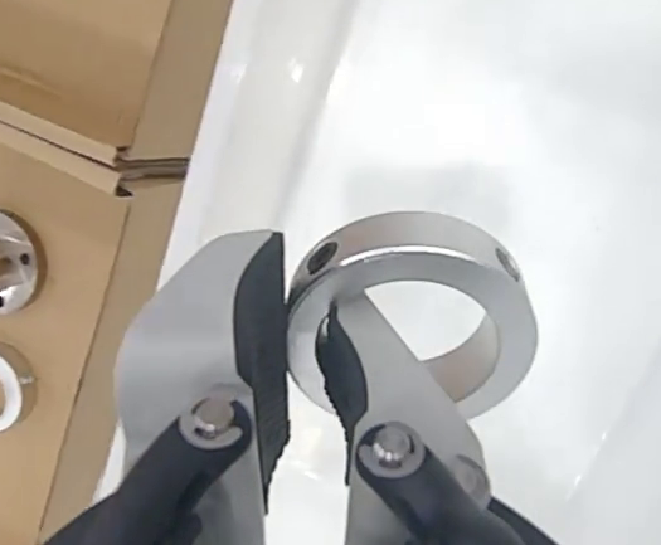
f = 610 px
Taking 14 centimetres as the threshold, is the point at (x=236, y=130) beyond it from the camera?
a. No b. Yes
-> b.
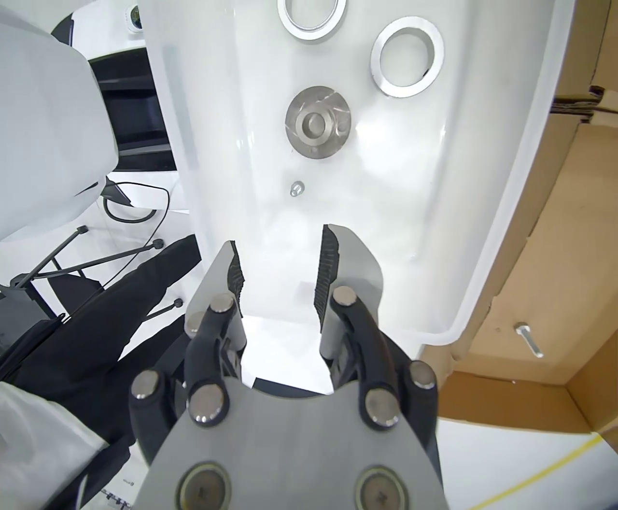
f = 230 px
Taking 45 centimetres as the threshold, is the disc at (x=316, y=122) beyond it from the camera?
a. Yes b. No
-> b.
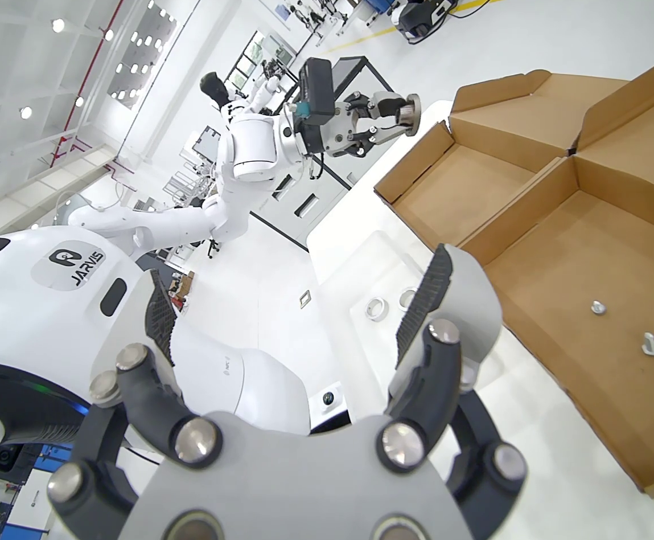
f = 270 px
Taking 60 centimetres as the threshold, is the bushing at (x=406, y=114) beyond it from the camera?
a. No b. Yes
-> a.
